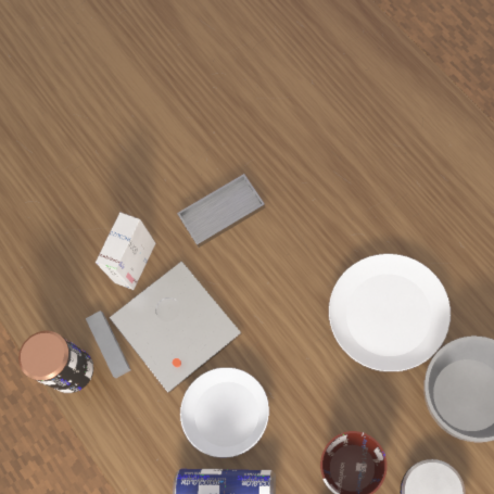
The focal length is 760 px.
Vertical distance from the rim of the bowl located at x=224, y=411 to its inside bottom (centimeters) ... 2.4 centimetres
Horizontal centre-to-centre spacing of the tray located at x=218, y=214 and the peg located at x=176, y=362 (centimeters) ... 24.5 centimetres
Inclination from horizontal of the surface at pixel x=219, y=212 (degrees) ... 0 degrees
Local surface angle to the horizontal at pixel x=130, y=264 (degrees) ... 90 degrees
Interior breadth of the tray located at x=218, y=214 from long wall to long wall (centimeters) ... 5.5 centimetres
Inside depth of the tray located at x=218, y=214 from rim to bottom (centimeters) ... 1.2 centimetres
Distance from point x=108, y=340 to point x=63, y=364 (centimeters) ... 12.0 centimetres
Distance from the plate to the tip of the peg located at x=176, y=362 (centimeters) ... 0.8 centimetres
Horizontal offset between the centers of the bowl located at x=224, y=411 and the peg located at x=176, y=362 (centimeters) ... 10.3 centimetres
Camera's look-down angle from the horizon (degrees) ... 70 degrees
